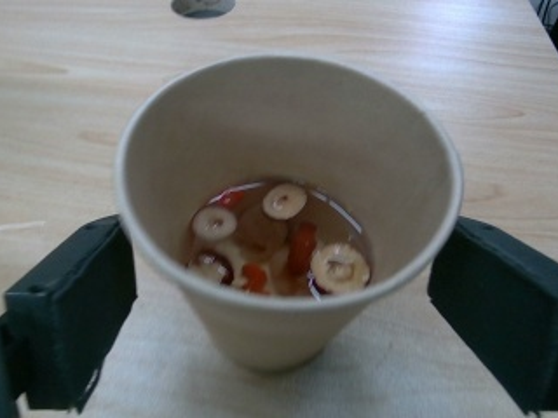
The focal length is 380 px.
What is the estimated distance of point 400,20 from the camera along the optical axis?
0.284m

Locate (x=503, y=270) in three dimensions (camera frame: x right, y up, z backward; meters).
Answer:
(0.042, -0.012, -0.074)

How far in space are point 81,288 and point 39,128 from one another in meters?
0.172

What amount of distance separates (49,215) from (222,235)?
97 millimetres

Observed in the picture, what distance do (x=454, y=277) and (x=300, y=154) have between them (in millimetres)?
56

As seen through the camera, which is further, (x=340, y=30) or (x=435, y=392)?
(x=340, y=30)

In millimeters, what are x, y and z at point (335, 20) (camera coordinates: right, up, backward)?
(41, 139, -280)

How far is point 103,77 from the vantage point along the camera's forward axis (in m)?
0.227

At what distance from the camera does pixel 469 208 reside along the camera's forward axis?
0.183 m

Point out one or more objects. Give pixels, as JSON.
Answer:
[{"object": "beige paper cup", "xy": [274, 333]}]

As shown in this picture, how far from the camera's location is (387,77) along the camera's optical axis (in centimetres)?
24.1

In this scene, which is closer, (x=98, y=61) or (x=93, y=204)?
(x=93, y=204)

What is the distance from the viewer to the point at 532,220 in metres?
0.182

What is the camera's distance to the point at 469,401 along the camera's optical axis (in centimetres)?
13.4

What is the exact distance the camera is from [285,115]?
10.7cm

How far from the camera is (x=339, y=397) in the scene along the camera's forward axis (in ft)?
0.430

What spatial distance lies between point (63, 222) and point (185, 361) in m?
0.086

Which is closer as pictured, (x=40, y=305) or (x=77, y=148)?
(x=40, y=305)
